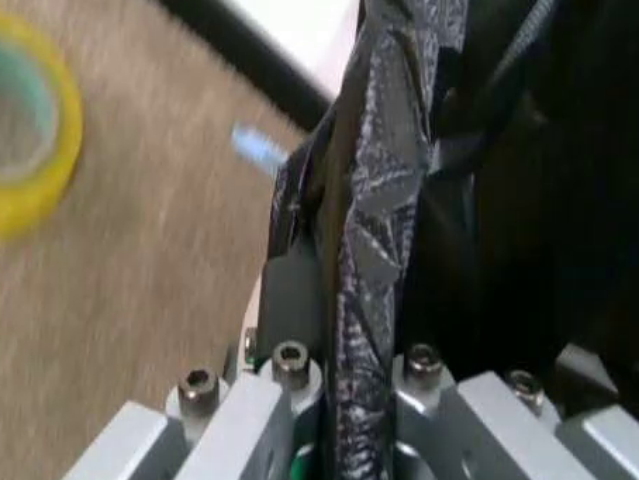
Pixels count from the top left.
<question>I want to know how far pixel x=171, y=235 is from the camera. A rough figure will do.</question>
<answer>0.41m</answer>
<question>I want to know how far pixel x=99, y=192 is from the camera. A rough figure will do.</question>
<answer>0.38m</answer>
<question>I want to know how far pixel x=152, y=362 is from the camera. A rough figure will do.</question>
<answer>0.37m</answer>
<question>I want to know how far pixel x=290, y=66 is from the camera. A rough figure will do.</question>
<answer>0.49m</answer>
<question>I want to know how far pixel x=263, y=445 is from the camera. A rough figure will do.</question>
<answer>0.07m</answer>
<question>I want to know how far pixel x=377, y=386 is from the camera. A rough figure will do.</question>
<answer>0.09m</answer>
